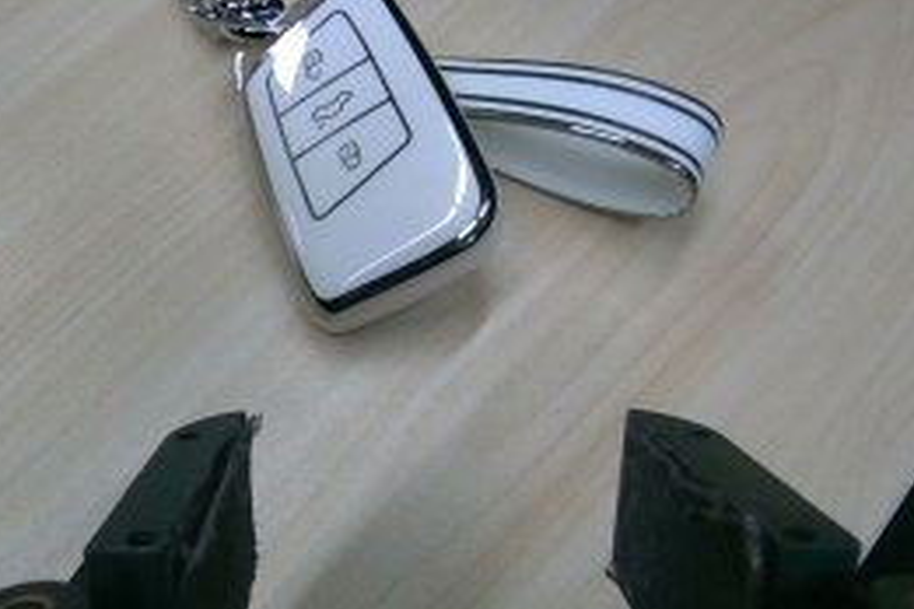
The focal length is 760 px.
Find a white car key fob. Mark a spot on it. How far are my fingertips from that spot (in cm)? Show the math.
Where the fingertips would meet: at (443, 463), depth ≈ 11.4 cm
White car key fob: at (376, 169), depth ≈ 13.6 cm
Forward = object depth − fingertip depth = 13.6 − 11.4 = 2.2 cm
Right of the fingertips ≈ -1.0 cm
Down from the fingertips ≈ -5.1 cm
Straight-line distance = √(forward² + right² + down²) = √(2.2² + (-1.0)² + (-5.1)²) = 5.6 cm
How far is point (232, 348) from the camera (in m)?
0.147
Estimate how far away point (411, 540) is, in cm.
13.5
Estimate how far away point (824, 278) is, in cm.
15.5
